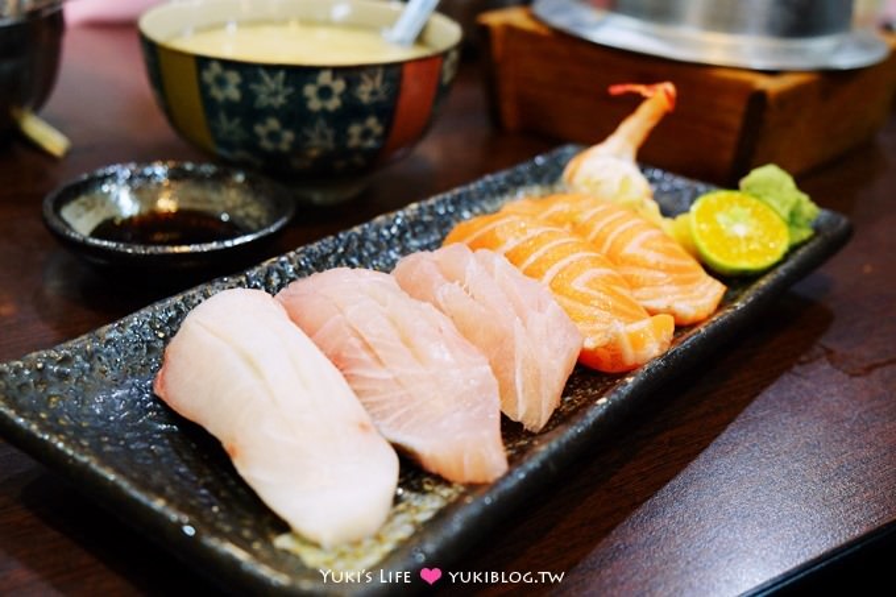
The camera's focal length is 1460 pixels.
Across, is the calamansi slice near (737, 232) bigger than 24mm? (Y/N)
Y
The cooked shrimp width? Report lengths in millimeters.
around 28mm
Work out how far the orange salmon slice near (576, 287) is from the camera's viewpoint. Report lengths in millimeters.
around 465mm
Does a 20mm opening suffice to grasp the raw fish slice near (280, 415) across its width? (Y/N)
N
Estimate depth: the raw fish slice near (280, 415). Report lengths in millimeters.
around 386mm
Give an estimate of the overall length of the soy sauce dish. Report lengths in millimeters.
around 87mm
